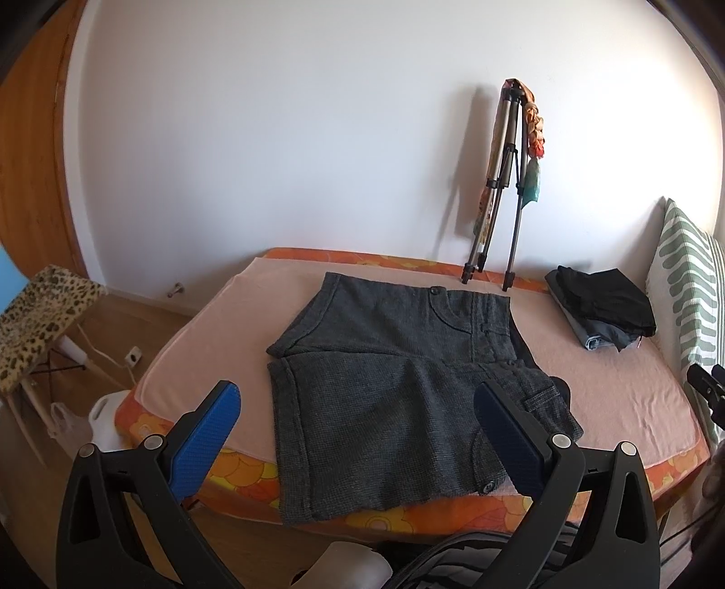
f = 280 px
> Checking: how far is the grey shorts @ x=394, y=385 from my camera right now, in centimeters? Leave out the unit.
31.9
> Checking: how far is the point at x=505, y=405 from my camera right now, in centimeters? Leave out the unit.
7.9
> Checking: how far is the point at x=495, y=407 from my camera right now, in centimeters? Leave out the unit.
8.2
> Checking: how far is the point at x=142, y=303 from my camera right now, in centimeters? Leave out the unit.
95.3
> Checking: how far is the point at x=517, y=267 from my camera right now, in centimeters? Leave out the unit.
64.9
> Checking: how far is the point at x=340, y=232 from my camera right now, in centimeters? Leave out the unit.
65.7
